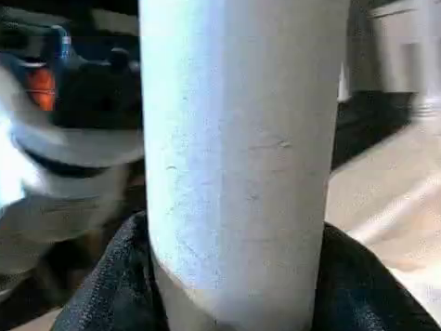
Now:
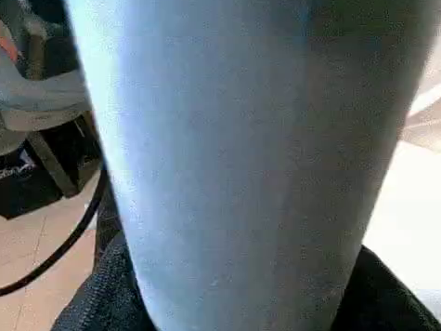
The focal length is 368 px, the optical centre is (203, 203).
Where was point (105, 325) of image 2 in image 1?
on the gripper
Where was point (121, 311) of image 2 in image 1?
on the gripper
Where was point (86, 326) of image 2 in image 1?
on the gripper
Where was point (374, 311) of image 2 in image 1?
on the gripper
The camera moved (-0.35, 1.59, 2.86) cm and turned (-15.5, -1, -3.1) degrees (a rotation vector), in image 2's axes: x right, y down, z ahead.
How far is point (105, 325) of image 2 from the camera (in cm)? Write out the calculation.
Same point in image 1: it moves with the camera, so can't triangulate
Estimated depth: about 6.8 cm
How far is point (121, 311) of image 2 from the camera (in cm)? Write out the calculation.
Same point in image 1: it moves with the camera, so can't triangulate
Estimated depth: about 7.2 cm
